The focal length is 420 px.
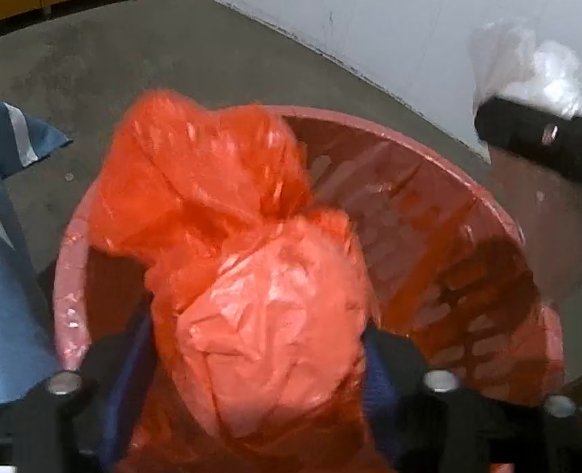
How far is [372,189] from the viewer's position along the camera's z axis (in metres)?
0.314

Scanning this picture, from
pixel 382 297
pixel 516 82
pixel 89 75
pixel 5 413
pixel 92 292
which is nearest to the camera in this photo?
pixel 5 413

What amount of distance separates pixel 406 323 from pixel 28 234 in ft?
2.365

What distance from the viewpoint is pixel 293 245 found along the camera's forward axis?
0.117 meters

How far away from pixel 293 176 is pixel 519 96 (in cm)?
8.6

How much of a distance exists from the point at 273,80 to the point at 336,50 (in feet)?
1.017

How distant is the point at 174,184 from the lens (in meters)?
0.127

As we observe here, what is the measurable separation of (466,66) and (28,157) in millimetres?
1153

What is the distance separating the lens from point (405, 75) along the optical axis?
125.4cm

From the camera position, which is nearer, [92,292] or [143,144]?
[143,144]

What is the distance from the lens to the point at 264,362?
0.105 meters

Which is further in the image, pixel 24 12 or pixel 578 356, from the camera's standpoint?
pixel 24 12

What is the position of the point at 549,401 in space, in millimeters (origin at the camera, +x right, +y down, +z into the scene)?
(53, 35, 69)

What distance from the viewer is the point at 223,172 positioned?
0.431 ft

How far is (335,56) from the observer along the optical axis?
4.561 ft

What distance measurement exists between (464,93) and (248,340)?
1.260 m

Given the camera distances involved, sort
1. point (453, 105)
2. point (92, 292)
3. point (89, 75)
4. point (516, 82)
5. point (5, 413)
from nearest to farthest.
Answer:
point (5, 413)
point (516, 82)
point (92, 292)
point (89, 75)
point (453, 105)

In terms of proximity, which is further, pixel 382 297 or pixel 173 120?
pixel 382 297

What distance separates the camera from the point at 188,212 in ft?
0.417

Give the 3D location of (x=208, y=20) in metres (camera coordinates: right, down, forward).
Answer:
(-0.313, -0.843, 1.458)

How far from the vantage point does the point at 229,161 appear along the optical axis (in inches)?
5.25

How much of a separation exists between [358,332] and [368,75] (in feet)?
4.547

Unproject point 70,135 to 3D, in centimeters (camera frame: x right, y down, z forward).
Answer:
(-54.0, -24.2, 90.3)
